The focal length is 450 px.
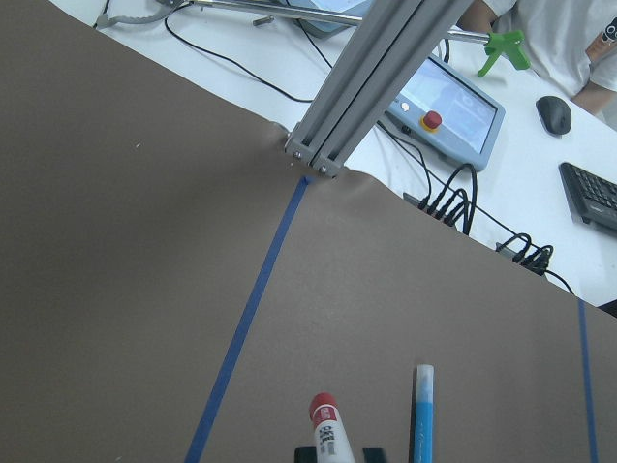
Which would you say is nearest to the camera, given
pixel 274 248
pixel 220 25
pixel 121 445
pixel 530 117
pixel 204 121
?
pixel 121 445

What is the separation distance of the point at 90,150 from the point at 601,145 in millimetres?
1109

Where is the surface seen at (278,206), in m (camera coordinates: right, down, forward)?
(-0.031, -0.025, 0.462)

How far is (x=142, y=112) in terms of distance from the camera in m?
0.451

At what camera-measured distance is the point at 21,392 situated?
0.301m

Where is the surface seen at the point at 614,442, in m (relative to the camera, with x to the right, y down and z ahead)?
(0.337, 0.232, 0.491)

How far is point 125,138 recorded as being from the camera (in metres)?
0.430

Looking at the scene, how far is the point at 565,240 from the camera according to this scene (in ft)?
2.680

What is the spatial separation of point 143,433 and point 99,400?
3.9cm

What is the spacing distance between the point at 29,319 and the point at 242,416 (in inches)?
6.82

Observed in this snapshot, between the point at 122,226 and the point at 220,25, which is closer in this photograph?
the point at 122,226

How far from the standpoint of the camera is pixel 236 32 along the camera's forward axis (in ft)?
2.395

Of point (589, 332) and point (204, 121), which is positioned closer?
point (204, 121)

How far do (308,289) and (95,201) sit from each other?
0.205 m

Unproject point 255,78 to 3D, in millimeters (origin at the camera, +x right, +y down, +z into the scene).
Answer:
(-82, -236, 697)

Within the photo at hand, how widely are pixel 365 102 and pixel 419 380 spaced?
265mm

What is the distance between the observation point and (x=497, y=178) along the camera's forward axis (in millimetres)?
823

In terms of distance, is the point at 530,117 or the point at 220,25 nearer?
the point at 220,25

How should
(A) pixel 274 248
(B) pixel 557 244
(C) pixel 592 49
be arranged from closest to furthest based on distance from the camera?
(A) pixel 274 248 → (B) pixel 557 244 → (C) pixel 592 49

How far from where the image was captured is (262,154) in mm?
487

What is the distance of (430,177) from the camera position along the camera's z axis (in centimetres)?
74.5

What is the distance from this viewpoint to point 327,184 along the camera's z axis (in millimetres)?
501

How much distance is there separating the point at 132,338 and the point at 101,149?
0.590 feet
